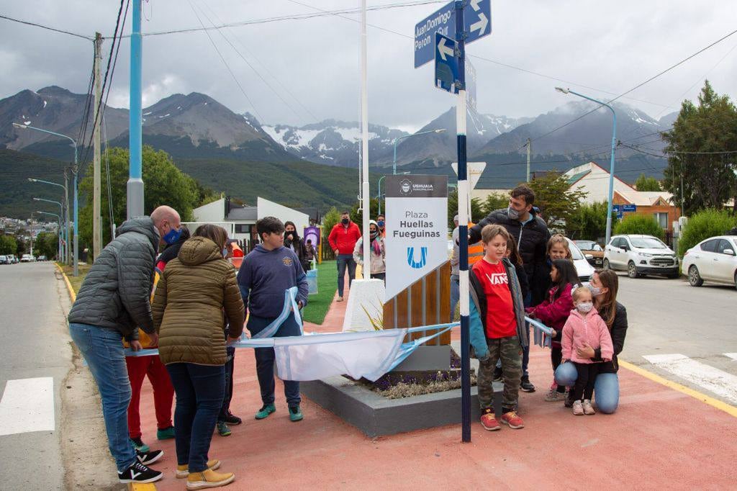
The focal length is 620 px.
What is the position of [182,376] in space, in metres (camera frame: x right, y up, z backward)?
(-1.26, -0.88, -4.21)

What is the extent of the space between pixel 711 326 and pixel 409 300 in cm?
733

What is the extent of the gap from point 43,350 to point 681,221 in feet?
96.2

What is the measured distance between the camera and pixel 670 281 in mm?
21641

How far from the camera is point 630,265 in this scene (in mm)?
23797

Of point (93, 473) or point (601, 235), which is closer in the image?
point (93, 473)

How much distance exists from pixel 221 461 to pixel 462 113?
3188mm

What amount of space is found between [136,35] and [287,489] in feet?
21.7

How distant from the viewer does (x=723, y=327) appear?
35.1 feet

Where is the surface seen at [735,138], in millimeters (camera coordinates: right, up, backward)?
(31192, 9073, -52969)

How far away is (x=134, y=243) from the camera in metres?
4.31

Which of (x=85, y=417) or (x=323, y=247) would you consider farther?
(x=323, y=247)

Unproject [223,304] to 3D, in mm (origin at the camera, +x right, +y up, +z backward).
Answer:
(-991, -406, -4266)

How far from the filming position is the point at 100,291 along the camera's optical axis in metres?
4.26

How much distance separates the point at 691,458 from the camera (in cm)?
443

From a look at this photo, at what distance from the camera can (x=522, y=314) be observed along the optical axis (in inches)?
207

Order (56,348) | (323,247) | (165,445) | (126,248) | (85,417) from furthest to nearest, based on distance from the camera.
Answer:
1. (323,247)
2. (56,348)
3. (85,417)
4. (165,445)
5. (126,248)

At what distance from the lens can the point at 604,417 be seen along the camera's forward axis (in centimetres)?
542

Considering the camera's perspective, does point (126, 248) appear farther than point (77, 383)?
No

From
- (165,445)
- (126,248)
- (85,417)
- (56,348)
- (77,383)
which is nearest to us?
(126,248)

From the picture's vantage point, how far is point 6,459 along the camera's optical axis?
5.14 meters

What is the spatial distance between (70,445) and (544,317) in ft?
14.8

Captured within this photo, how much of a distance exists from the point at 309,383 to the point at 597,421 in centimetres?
268
